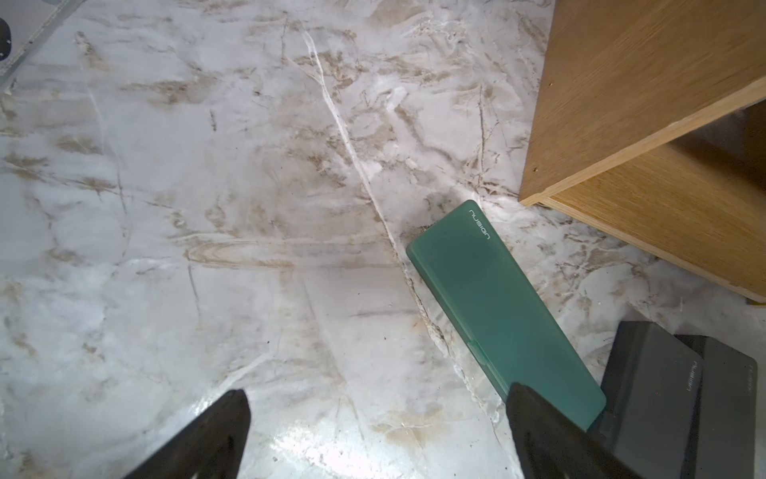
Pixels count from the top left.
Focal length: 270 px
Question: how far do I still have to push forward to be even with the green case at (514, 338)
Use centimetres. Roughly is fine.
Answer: 10 cm

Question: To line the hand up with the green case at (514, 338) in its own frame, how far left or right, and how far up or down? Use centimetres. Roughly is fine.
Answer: Right 11 cm; down 7 cm

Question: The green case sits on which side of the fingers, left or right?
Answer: Right

